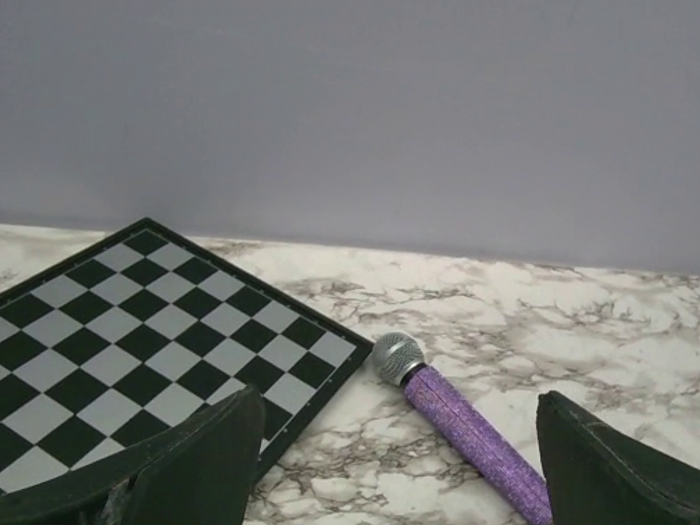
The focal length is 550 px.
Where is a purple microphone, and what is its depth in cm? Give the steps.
Location: (397, 357)
Endpoints: (452, 444), (480, 415)
Size in pixels = √((480 - 452)² + (444 - 415)²) = 40 px
Physical size ≈ 3.8 cm
Distance = focal length · physical size / size in pixels = 550 · 3.8 / 40 = 52.2 cm
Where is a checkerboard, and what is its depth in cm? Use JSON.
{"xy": [145, 328], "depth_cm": 52.2}
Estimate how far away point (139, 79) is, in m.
0.534
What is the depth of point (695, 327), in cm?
77.0
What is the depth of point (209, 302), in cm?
56.4
